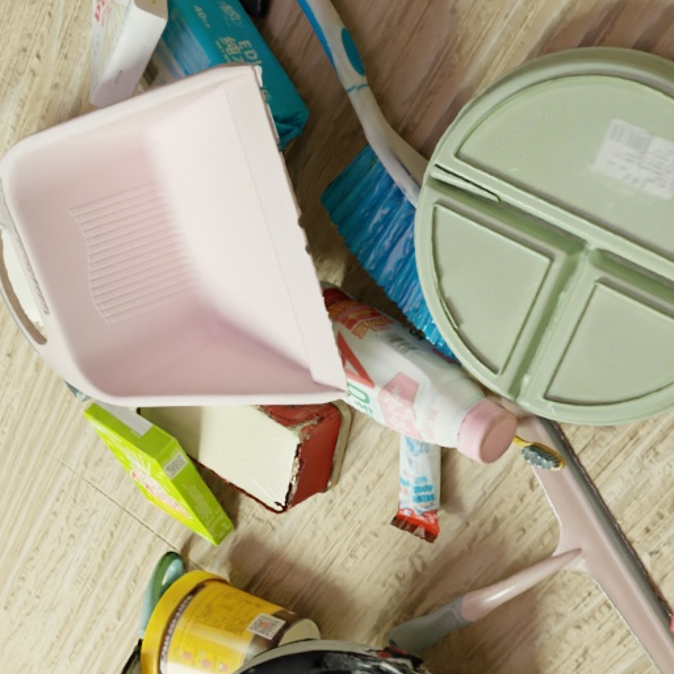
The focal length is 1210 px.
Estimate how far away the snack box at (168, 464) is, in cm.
100.3
